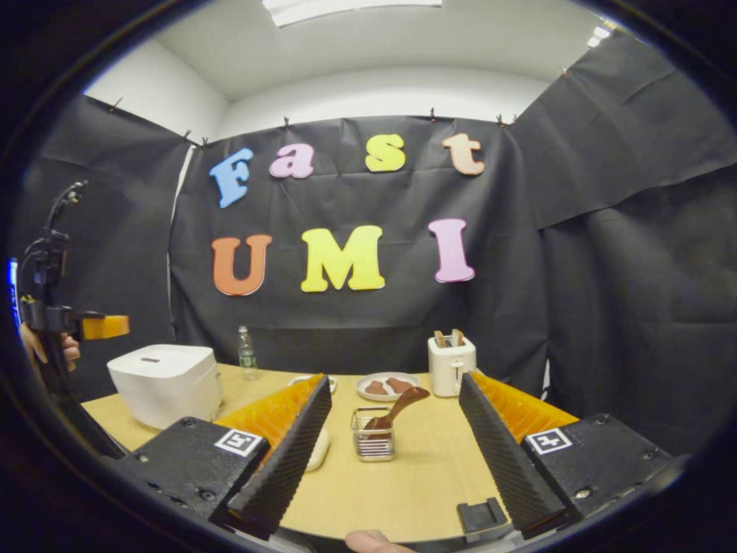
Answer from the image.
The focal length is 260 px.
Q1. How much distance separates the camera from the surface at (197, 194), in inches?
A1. It's roughly 43.8 inches from the lens.

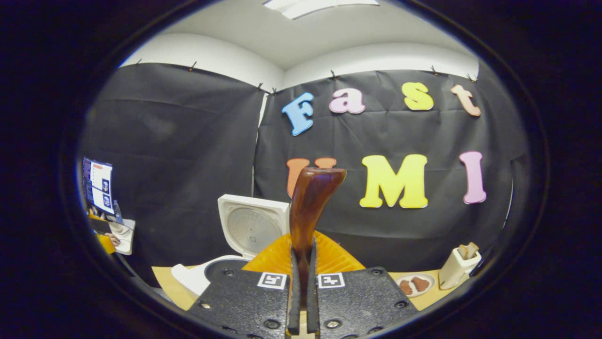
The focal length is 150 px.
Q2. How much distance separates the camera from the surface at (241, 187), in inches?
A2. It's roughly 38.4 inches from the lens.

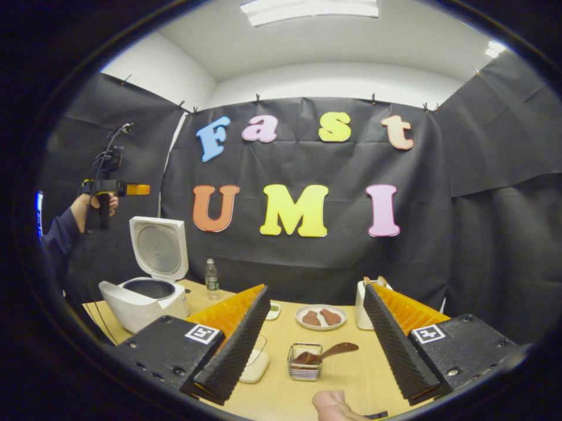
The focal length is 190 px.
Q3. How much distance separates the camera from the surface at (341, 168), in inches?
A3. It's roughly 38.1 inches from the lens.

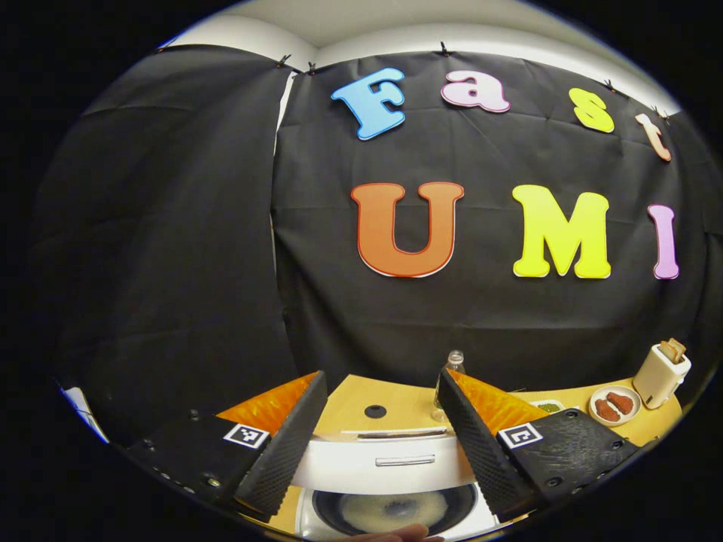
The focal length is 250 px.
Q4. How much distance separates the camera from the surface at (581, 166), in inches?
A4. It's roughly 17.5 inches from the lens.

